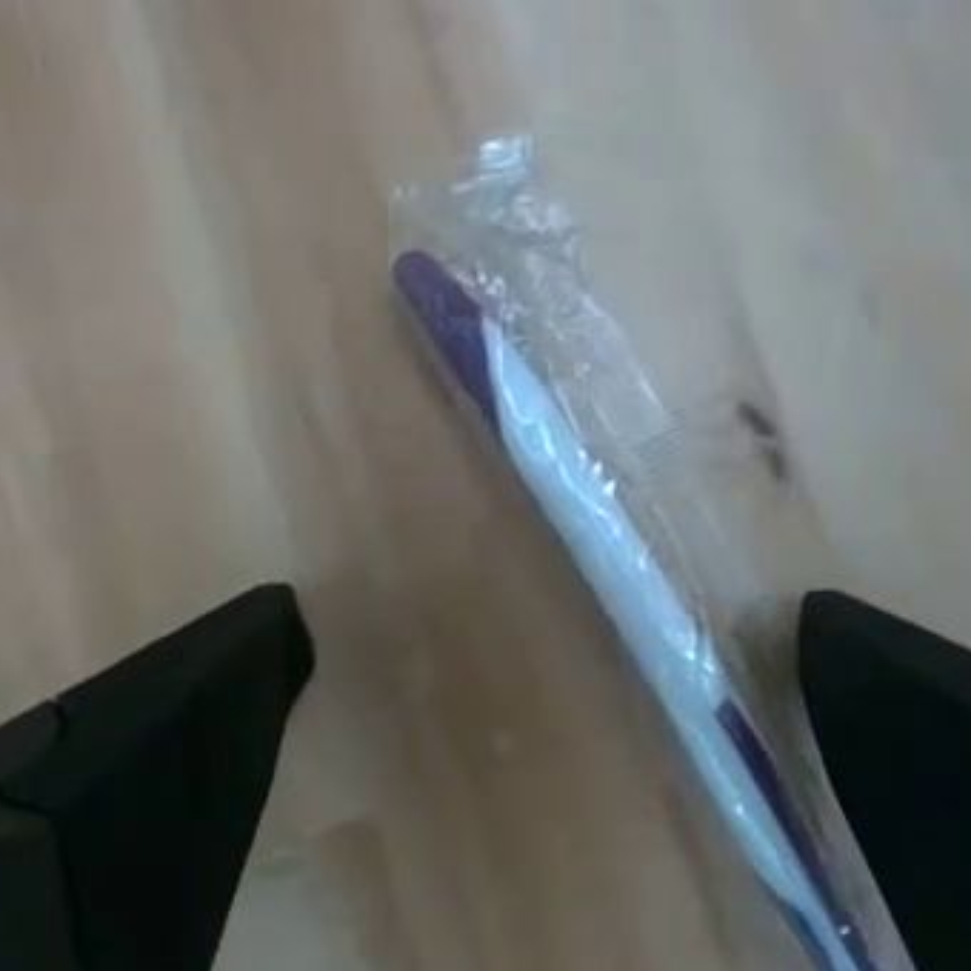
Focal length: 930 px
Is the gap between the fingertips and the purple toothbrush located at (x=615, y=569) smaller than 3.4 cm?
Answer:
yep
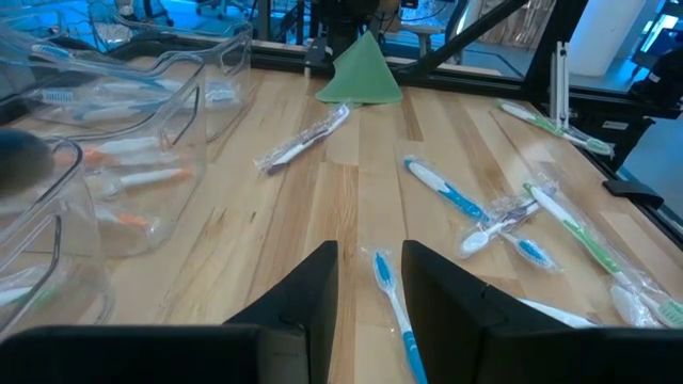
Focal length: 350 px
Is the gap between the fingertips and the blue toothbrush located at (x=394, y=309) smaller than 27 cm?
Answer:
yep
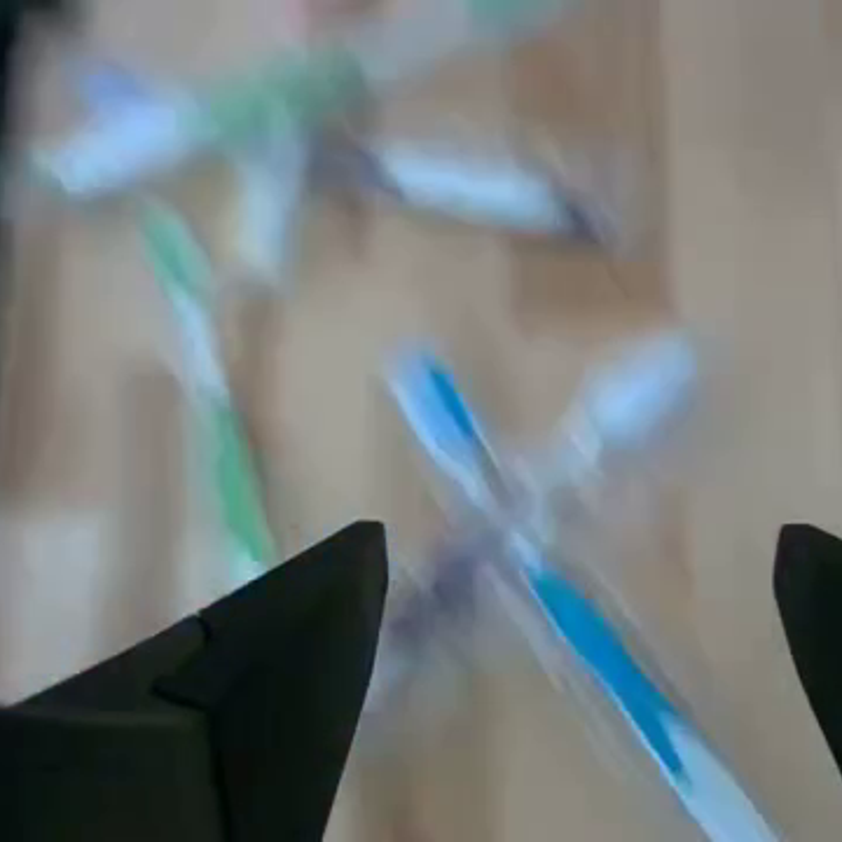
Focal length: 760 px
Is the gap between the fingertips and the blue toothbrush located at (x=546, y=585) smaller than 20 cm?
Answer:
yep
